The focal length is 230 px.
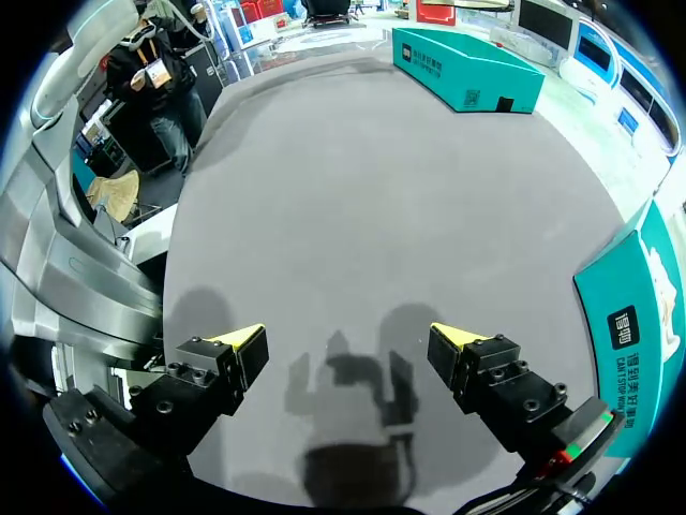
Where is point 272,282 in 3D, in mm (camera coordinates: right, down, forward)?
(-92, 44, 267)

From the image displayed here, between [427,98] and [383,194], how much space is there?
0.333 m

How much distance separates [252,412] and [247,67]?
135.07 inches

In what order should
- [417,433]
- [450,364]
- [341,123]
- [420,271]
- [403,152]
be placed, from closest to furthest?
[450,364] → [417,433] → [420,271] → [403,152] → [341,123]

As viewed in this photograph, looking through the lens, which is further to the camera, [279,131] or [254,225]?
[279,131]

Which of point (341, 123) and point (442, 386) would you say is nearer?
point (442, 386)

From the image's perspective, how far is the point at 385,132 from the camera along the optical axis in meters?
0.374

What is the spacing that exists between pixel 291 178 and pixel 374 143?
0.154m

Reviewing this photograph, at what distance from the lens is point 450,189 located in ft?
0.987

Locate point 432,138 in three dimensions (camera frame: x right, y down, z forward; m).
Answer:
(0.152, -0.193, 0.356)

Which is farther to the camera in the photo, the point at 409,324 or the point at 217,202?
the point at 217,202

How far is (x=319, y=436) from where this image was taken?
7.02 inches

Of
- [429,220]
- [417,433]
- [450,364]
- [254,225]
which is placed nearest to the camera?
[450,364]

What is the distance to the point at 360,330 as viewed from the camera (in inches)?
9.06

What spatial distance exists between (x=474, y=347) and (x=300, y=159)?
1.213ft

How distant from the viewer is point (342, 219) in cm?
29.7

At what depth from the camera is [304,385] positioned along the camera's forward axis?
8.17 inches

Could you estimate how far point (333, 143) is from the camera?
0.374 meters

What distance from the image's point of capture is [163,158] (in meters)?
1.770

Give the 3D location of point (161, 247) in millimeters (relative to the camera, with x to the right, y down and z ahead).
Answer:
(-655, 1, 602)

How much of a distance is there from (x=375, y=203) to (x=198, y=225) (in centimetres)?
29.3

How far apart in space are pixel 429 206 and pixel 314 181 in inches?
6.78

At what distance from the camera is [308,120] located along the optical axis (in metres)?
0.422
